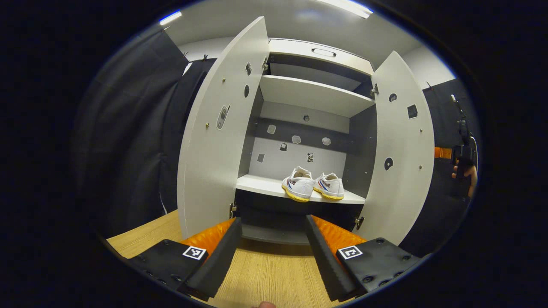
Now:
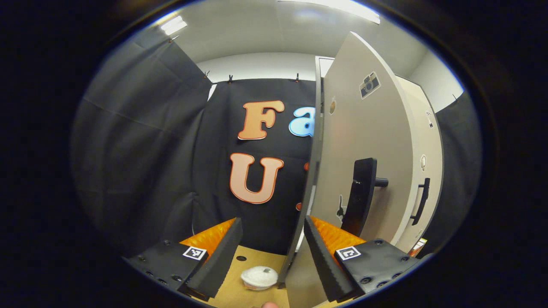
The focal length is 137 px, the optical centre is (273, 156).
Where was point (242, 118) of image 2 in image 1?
hidden
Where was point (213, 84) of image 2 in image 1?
[189, 62]
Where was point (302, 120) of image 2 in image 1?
hidden
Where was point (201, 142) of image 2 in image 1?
[172, 110]
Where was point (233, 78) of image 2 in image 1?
[208, 57]
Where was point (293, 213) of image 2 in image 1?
hidden
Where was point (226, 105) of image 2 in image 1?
[197, 79]
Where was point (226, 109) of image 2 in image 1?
[197, 82]
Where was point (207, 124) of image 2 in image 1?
[179, 95]
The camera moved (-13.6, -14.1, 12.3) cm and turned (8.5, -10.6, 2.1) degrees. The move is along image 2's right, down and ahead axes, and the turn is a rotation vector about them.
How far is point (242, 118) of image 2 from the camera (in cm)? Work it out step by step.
In image 1: hidden, so can't triangulate
Depth by eye ≈ 91.4 cm
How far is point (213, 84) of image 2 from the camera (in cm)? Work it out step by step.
In image 1: (189, 62)
Lens distortion: too large to triangulate
Depth by eye ≈ 105.7 cm
